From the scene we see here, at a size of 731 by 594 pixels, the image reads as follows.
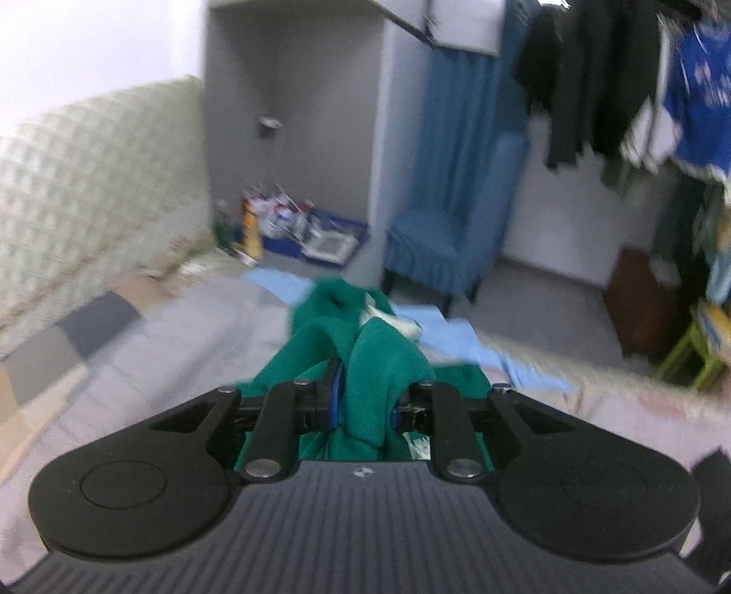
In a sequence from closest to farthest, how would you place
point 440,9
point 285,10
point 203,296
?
point 203,296 < point 285,10 < point 440,9

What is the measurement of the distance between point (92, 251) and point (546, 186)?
2.23 meters

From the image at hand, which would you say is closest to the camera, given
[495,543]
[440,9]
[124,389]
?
[495,543]

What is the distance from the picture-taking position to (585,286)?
2.09 meters

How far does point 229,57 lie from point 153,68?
0.27 meters

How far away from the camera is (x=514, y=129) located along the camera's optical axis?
1.63 meters

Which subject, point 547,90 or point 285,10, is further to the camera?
point 547,90

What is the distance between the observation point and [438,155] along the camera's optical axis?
188.8 centimetres

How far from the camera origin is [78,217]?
552 millimetres

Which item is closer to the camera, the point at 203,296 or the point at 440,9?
the point at 203,296

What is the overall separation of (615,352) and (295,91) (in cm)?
207.9

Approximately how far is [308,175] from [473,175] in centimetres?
104.4

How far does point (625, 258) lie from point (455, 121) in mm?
1500

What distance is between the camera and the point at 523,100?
4.950 ft

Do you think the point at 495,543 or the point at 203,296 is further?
the point at 203,296

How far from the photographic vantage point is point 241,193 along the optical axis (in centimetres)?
116.2

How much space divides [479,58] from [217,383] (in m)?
1.91

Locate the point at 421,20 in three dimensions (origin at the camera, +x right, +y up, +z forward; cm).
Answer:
(22.5, 110.0, 107.9)

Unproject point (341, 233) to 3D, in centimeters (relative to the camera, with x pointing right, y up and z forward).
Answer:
(-9.0, 19.9, 124.6)

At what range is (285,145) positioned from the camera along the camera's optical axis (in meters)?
1.27

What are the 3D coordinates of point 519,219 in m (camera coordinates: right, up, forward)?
(0.990, 0.444, 2.044)

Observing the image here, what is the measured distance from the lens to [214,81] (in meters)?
0.84

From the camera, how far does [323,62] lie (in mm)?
1055
